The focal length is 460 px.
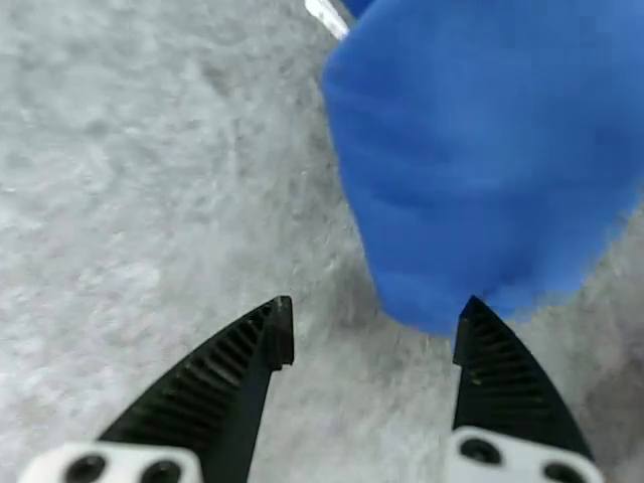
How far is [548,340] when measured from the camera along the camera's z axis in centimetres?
17.1

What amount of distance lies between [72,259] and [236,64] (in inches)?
3.19

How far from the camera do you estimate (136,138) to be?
0.141 m

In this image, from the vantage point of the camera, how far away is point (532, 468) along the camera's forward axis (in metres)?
0.070

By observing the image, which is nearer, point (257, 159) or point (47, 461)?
point (47, 461)

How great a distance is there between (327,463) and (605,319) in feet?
0.386

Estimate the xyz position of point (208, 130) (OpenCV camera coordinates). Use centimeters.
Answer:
(-3.1, -3.2, 14.2)

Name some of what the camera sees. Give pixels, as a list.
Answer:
- blue shirt [482, 151]

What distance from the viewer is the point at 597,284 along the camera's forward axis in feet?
0.548

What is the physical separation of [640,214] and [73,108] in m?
0.190

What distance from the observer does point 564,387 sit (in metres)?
0.177

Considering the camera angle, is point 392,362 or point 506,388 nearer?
point 506,388

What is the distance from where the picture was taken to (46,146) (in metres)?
0.140

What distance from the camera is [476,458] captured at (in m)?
0.074

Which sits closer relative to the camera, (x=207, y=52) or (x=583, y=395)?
(x=207, y=52)

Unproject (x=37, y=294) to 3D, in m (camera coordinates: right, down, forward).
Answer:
(-0.089, 0.019, 0.151)

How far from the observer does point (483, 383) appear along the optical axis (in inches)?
3.65
